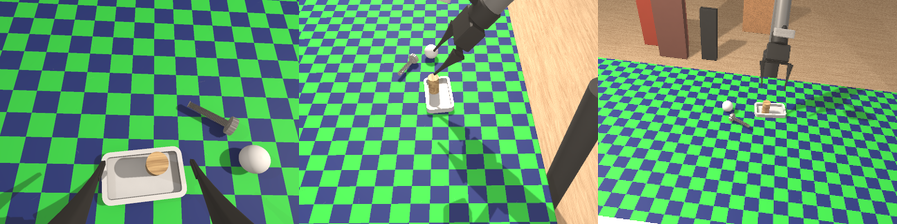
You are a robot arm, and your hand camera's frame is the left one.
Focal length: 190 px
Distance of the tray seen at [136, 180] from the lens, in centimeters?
Around 26.9 cm.
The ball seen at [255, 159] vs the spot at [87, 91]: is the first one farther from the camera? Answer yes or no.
no
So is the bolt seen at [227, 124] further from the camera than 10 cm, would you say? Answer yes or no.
yes
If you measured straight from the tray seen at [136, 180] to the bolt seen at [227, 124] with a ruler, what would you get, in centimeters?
I'd say 15.9 cm.
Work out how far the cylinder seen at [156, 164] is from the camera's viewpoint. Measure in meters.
That's 0.230 m.
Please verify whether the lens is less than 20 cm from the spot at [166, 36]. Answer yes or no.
no
